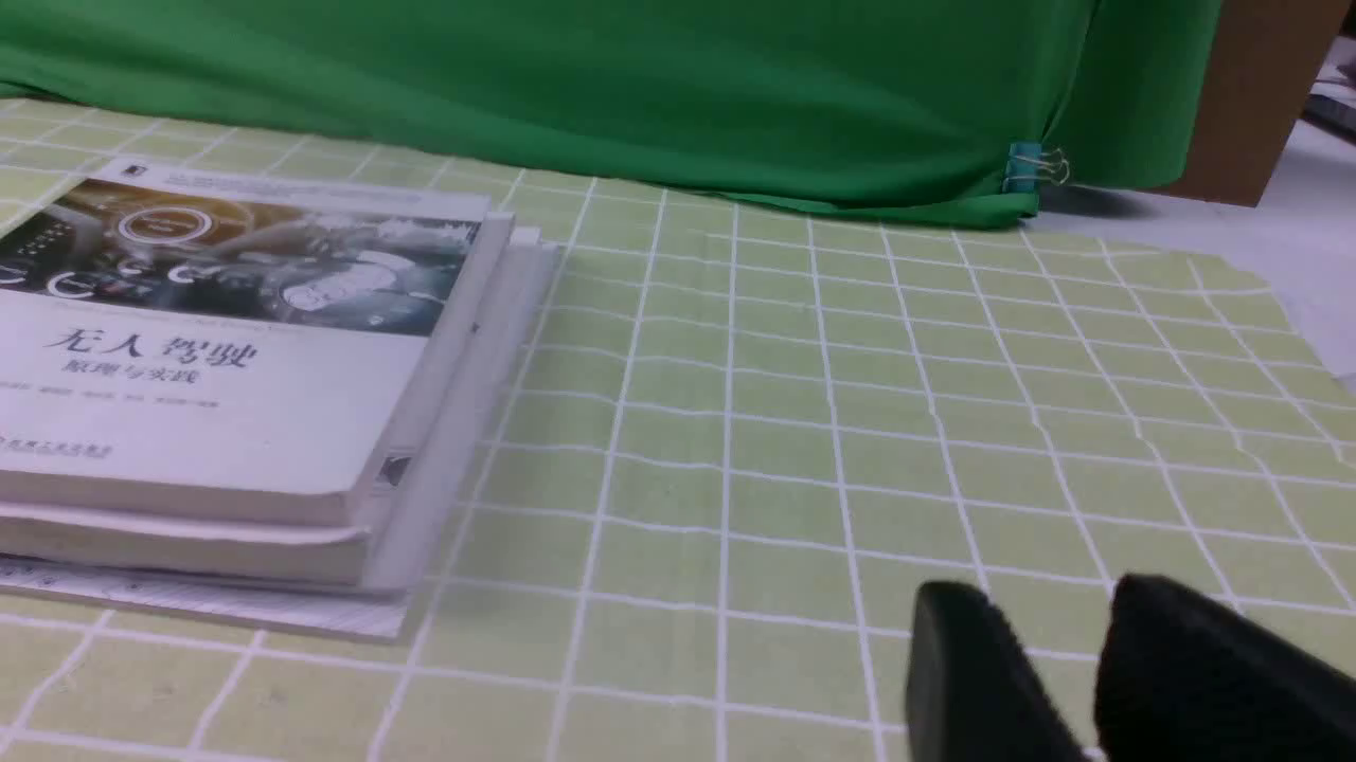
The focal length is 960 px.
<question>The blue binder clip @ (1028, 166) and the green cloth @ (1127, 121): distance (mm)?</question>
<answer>About 71 millimeters</answer>
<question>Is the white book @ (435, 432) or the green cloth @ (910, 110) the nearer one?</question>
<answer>The white book</answer>
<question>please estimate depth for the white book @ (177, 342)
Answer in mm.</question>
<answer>About 374 millimeters</answer>
